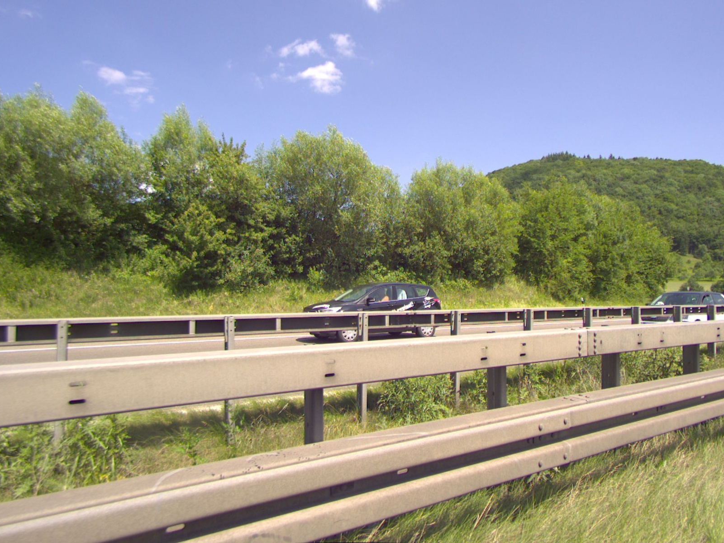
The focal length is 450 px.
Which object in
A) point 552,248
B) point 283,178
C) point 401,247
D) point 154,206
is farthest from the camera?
point 552,248

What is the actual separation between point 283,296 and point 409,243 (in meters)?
10.8

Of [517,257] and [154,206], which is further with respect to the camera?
[517,257]

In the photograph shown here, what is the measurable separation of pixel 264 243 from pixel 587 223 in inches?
1214

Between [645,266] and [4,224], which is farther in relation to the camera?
[645,266]

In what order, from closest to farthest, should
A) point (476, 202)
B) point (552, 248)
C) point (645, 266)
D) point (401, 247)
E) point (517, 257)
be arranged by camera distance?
point (401, 247) → point (476, 202) → point (552, 248) → point (517, 257) → point (645, 266)

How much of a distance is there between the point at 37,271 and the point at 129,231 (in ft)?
16.2

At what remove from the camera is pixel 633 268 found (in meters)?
49.1

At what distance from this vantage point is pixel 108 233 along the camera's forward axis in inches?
942

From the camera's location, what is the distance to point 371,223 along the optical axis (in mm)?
26871

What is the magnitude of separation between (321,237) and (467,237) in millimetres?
11936

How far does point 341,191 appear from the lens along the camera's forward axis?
27.2m

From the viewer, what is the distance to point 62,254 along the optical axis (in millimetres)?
21741

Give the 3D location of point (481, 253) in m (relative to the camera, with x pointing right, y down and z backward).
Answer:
(9.27, -1.38, -34.90)

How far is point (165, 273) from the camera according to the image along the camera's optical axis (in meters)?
23.0

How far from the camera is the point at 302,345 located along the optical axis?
1101 centimetres

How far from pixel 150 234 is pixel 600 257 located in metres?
36.6

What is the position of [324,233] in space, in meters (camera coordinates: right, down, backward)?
(-2.44, -2.35, -28.58)

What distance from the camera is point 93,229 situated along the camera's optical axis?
23.3 m

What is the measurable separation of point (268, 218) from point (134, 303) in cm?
912

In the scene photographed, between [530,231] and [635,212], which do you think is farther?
[635,212]

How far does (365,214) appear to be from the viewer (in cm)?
2710

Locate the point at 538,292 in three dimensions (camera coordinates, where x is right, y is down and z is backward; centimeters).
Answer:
(1391, 160, -3531)
